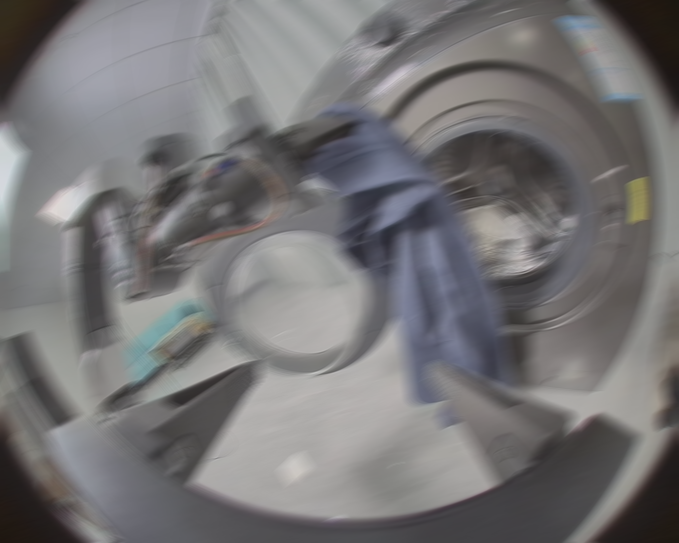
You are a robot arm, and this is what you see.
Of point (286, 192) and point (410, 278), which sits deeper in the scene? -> Point (410, 278) is farther.
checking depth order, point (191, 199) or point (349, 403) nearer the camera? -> Closer: point (191, 199)
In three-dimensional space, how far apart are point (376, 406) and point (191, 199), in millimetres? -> Just about 696 mm.
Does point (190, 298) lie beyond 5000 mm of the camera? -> no
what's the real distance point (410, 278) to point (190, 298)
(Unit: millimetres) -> I get 3649 mm.
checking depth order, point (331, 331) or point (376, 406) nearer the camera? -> Should be point (331, 331).
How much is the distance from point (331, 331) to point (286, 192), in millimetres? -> Somewhere around 344 mm.
